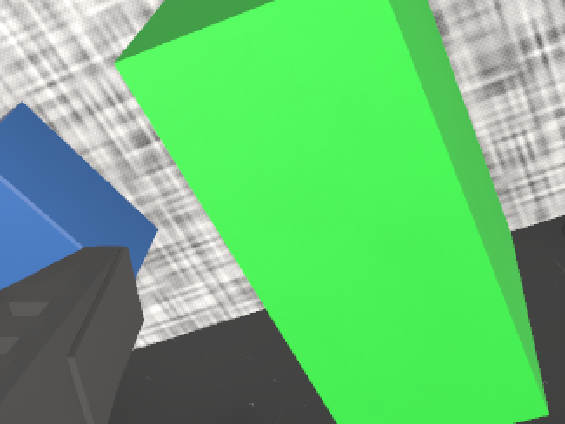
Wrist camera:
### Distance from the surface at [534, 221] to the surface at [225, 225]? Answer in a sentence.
In the real scene, the surface at [225, 225] and the surface at [534, 221] are separated by 4.9 inches, point to point.

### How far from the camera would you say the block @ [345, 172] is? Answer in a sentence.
The block @ [345, 172] appears at a camera distance of 5.8 inches.

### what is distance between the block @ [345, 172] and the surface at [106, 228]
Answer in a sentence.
The straight-line distance between the block @ [345, 172] and the surface at [106, 228] is 4.5 inches.

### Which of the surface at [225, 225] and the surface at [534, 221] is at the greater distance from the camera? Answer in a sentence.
Of the surface at [225, 225] and the surface at [534, 221], the more remote from the camera is the surface at [534, 221].

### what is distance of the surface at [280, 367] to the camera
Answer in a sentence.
The image puts the surface at [280, 367] at a depth of 11.7 inches.

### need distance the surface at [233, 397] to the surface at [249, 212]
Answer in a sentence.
The segment joining the surface at [233, 397] and the surface at [249, 212] has a length of 6.7 inches.

